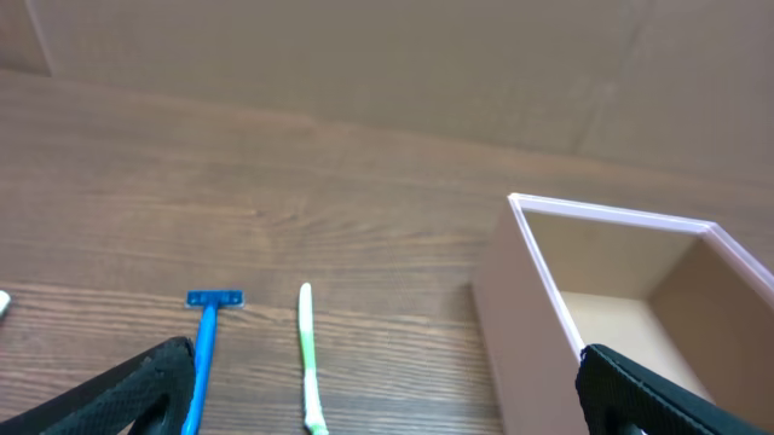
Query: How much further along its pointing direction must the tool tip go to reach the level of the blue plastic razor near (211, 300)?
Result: About 16.7 centimeters.
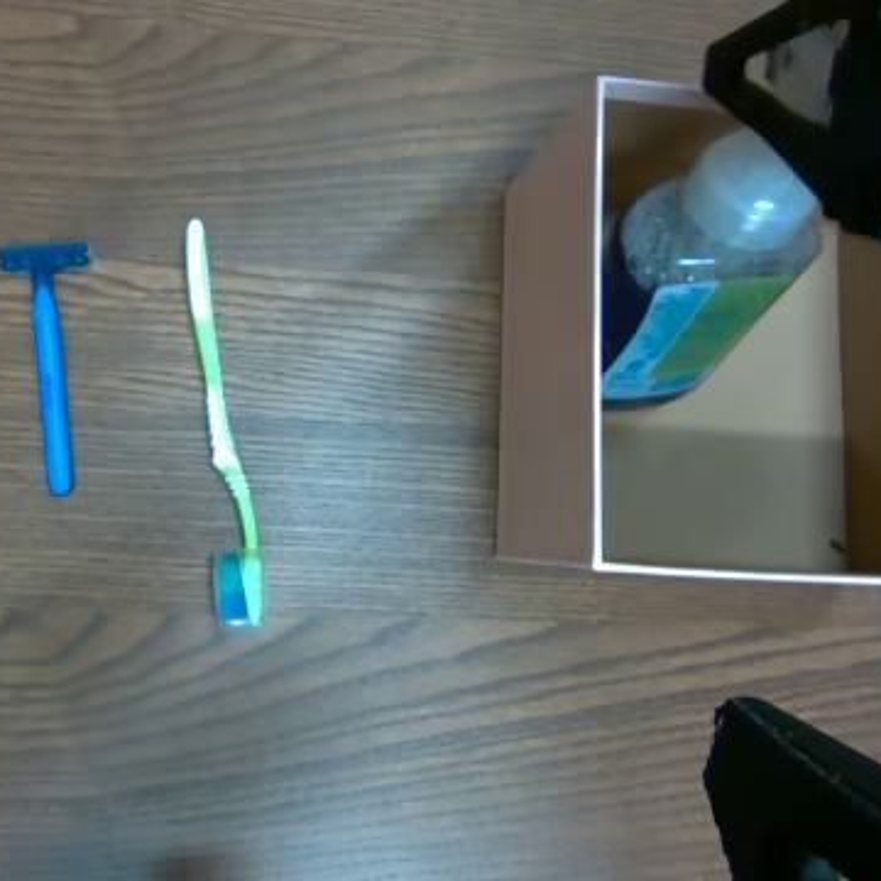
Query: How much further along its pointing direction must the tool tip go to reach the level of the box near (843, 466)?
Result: About 28.9 centimeters.
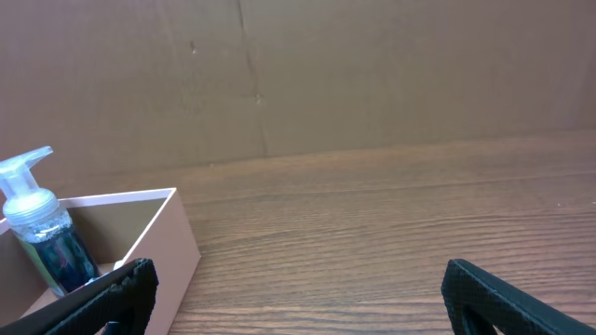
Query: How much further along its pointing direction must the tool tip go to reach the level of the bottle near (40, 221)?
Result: About 17.8 centimeters.
